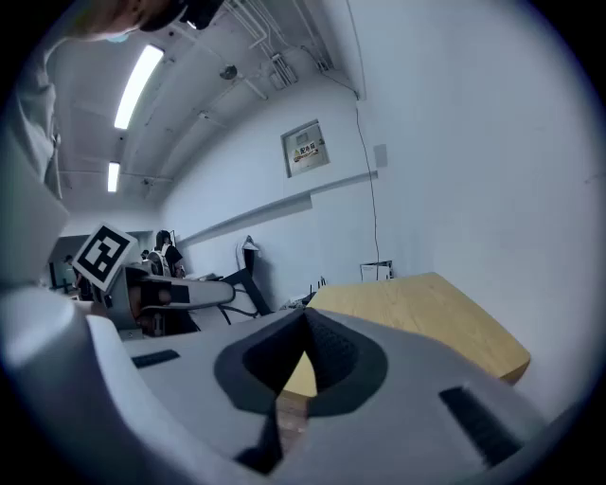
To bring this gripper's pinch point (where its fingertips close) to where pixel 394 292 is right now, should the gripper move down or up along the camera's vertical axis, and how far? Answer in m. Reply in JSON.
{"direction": "down", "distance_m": 0.160}

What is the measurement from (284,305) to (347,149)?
5.372ft

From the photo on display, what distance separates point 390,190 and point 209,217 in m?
2.373

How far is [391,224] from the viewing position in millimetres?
1092

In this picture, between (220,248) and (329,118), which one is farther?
(220,248)

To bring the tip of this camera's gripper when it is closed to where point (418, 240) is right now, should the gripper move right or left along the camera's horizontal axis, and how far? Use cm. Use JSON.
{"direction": "right", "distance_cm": 68.2}

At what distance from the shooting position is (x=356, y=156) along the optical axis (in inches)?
43.91

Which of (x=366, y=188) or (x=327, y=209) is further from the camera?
(x=327, y=209)

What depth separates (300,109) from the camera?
128.2 centimetres

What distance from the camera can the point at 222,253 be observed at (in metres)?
2.081

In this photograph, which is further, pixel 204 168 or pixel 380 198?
pixel 204 168

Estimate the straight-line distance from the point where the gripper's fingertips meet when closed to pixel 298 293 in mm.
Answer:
1588

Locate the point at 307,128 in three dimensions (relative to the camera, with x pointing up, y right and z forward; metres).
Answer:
(1.190, 0.026, 1.311)

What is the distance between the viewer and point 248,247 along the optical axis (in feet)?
5.037

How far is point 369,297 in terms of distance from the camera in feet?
1.686

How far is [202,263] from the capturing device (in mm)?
2380

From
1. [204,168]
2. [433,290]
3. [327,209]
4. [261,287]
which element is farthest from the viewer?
[204,168]

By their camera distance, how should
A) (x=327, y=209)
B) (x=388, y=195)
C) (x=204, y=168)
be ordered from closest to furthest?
(x=388, y=195) < (x=327, y=209) < (x=204, y=168)

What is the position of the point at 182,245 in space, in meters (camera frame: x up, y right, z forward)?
(-0.155, -2.856, 2.736)

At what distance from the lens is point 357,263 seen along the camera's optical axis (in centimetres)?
124.2

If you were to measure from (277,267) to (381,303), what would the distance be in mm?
1368

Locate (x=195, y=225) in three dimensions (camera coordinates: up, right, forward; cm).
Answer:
(23.6, -194.2, 217.8)

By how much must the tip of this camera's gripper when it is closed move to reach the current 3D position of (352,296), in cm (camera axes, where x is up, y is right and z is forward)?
(-19.1, 20.9, 45.7)

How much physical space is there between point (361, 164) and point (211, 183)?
2.126 meters

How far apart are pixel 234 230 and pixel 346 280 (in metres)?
1.635

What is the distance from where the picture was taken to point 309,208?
148.0cm

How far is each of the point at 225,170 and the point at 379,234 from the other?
2113 mm
